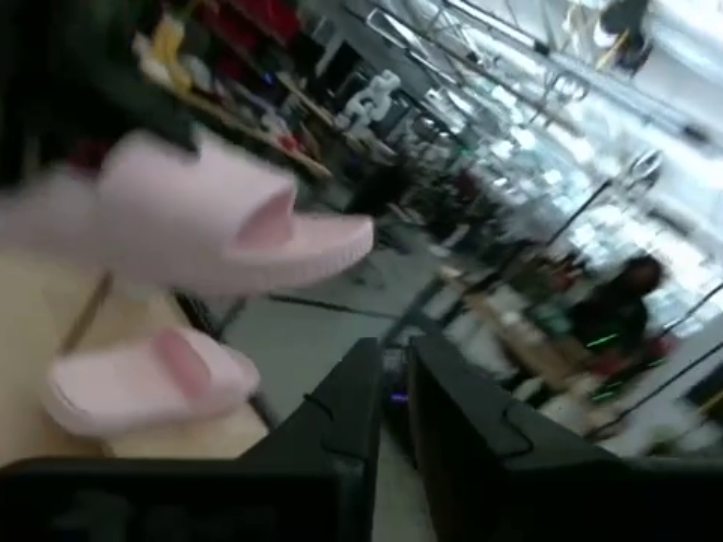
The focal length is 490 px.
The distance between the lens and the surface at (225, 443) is 1.7 feet.
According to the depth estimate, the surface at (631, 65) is 13.4 feet from the camera.
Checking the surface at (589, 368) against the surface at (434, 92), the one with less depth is the surface at (589, 368).
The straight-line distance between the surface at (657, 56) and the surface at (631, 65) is 0.6 feet.
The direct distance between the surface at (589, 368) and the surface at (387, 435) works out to 4.0 feet.
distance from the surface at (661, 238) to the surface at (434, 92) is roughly 7.8 feet
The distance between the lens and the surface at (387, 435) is 8.9 feet.
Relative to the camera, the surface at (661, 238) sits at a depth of 12.6 feet.
